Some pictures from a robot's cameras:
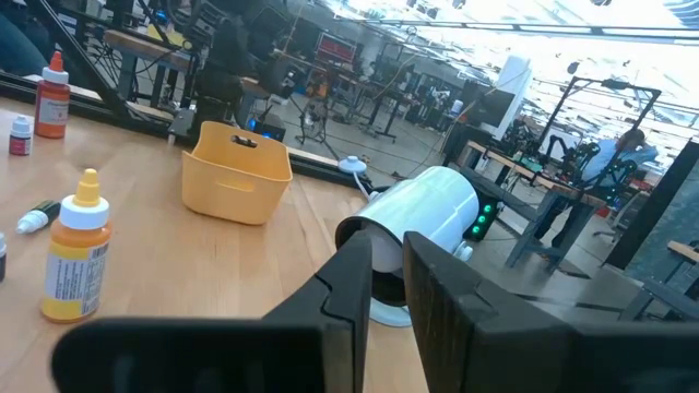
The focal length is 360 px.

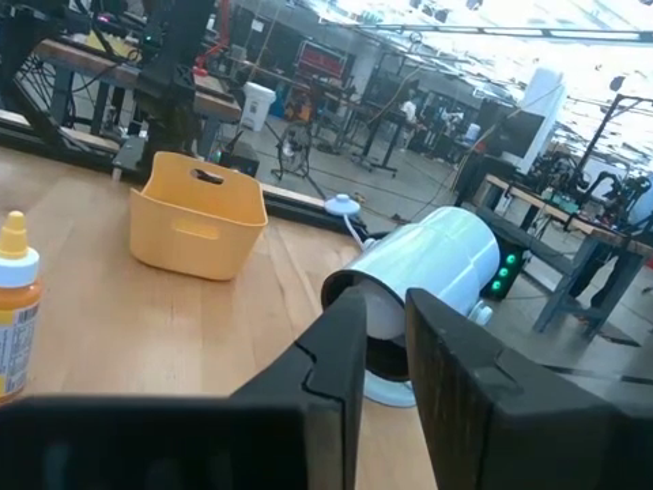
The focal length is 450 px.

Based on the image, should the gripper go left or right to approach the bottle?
left
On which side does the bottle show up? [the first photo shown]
left
